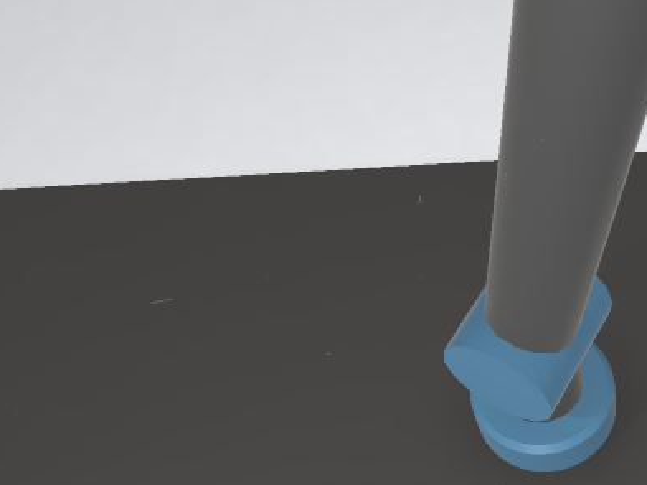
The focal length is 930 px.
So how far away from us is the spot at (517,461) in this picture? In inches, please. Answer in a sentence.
By my estimate, the spot at (517,461) is 22.0 in from the camera.
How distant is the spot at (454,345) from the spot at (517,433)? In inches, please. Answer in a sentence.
The real-world distance between the spot at (517,433) and the spot at (454,345) is approximately 3.7 in.
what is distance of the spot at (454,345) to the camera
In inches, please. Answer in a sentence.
The scene depth at the spot at (454,345) is 19.4 in.
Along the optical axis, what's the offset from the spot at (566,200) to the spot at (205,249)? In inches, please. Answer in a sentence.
Seen from the camera, the spot at (205,249) lies further off than the spot at (566,200) by about 16.2 in.
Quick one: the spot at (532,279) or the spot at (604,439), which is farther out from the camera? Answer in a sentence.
Of the spot at (604,439) and the spot at (532,279), the more remote from the camera is the spot at (604,439).
